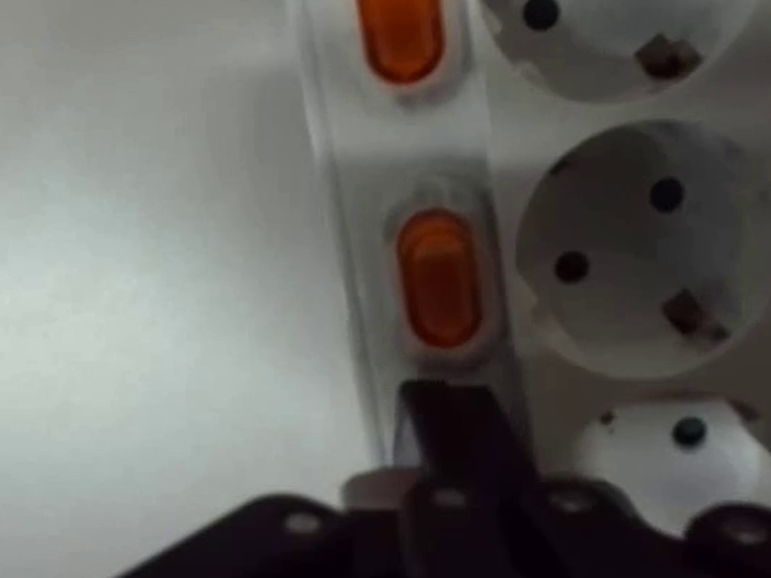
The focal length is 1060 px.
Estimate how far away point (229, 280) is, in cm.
21.2
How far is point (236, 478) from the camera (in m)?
0.226
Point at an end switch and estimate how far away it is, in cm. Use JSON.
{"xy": [399, 7], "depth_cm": 15.6}
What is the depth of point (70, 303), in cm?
21.6
